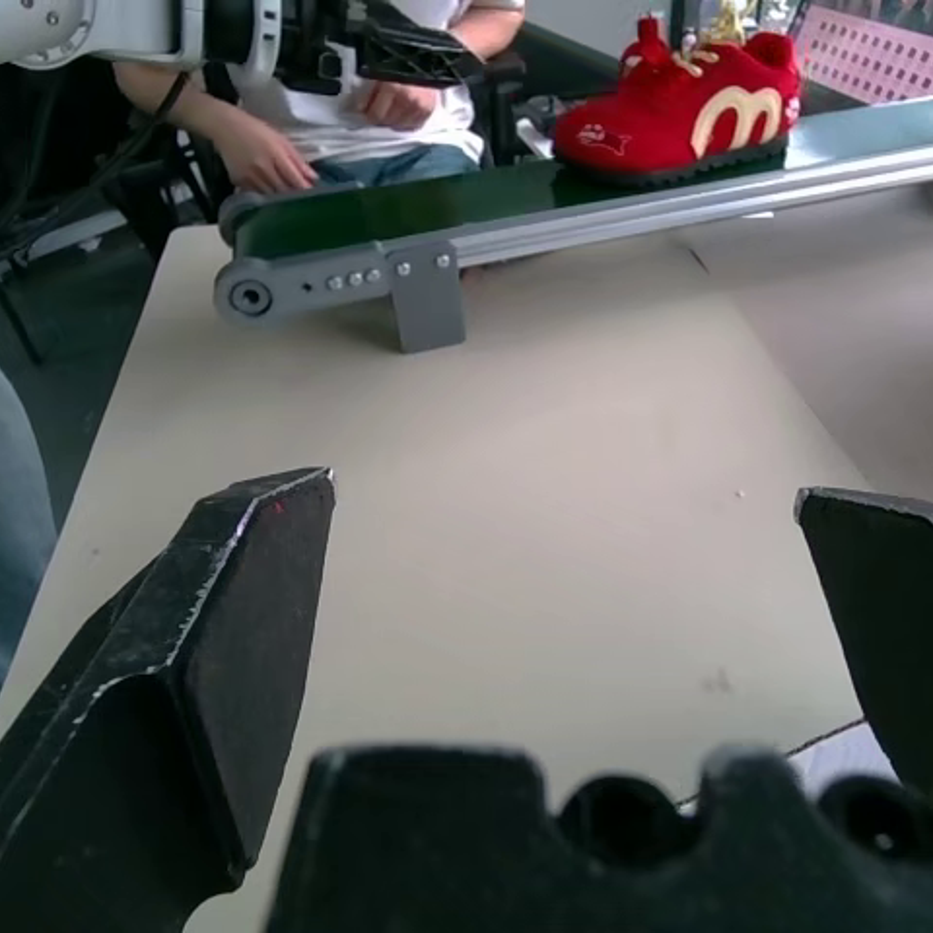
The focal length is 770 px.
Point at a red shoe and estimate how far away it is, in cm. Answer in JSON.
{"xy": [716, 107], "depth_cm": 43.2}
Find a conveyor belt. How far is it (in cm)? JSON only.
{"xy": [337, 247], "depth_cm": 38.8}
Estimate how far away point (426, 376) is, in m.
0.430
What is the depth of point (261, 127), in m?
0.851
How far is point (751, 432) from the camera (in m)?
0.368
